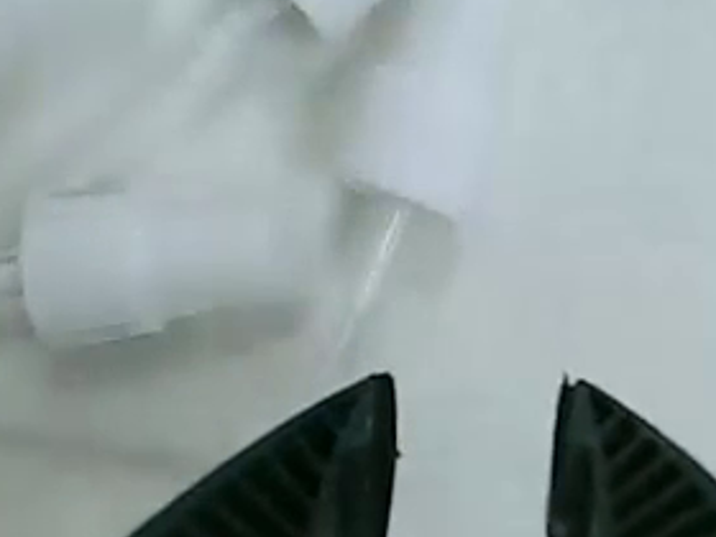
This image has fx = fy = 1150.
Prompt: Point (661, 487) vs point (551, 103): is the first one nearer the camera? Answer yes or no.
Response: Yes

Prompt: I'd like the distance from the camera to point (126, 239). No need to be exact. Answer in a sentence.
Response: The distance from the camera to point (126, 239) is 20 centimetres.

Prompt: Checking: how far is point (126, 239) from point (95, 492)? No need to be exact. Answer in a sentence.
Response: Measured point to point, point (126, 239) and point (95, 492) are 5 centimetres apart.

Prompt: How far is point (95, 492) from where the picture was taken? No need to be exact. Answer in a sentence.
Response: From where the picture was taken, point (95, 492) is about 22 centimetres away.

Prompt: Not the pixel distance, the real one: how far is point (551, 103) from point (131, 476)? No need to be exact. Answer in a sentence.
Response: A string stretched from point (551, 103) to point (131, 476) would measure 10 centimetres.

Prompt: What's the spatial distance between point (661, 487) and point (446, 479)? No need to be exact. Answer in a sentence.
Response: Point (661, 487) and point (446, 479) sit about 9 centimetres from each other.

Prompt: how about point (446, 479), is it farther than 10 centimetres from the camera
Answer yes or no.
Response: Yes

